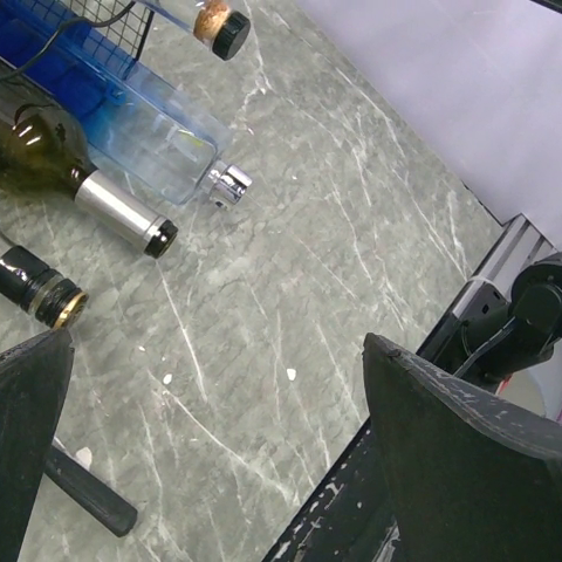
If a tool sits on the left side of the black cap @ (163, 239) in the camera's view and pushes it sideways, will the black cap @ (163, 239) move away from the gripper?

no

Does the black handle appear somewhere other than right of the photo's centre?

yes

